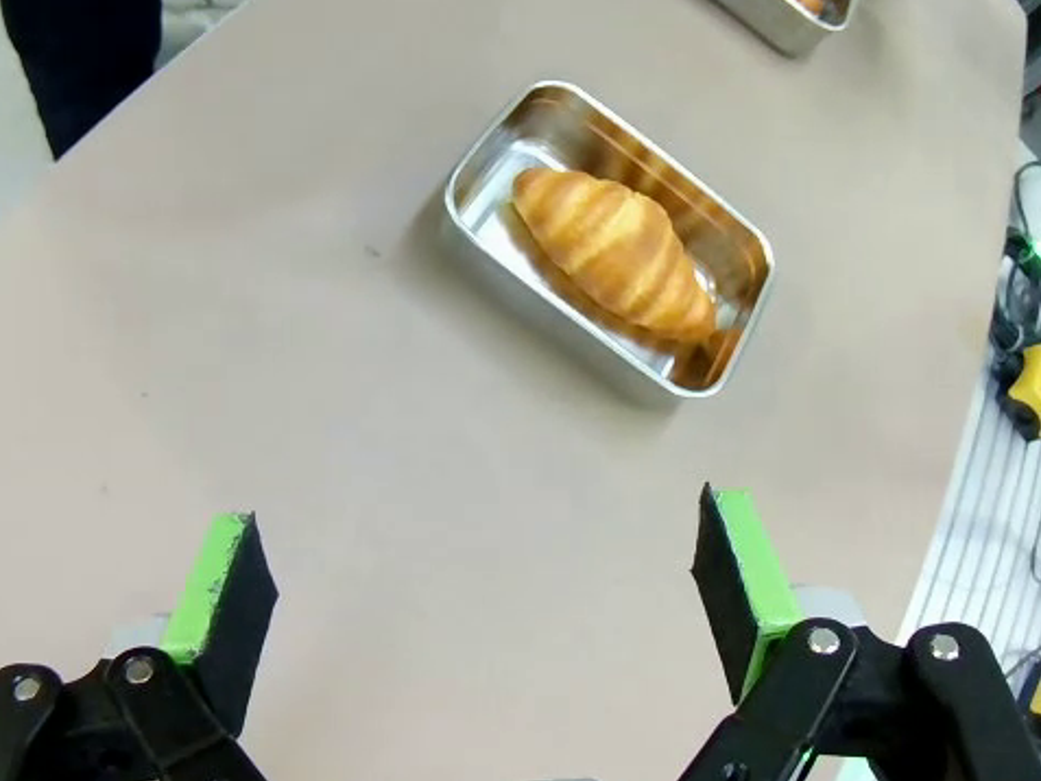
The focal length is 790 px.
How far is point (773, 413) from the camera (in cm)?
47.7
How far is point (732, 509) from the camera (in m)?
0.125
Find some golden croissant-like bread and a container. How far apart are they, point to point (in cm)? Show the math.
Golden croissant-like bread: pixel (603, 232), depth ≈ 43.9 cm
Container: pixel (555, 125), depth ≈ 46.5 cm
Offset across the image ≈ 7.0 cm
Depth offset = 46.5 - 43.9 = 2.6 cm
Distance = sqrt(offset across the image^2 + depth offset^2) = sqrt(7.0^2 + 2.6^2) = 7.5 cm
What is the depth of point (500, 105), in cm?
50.0
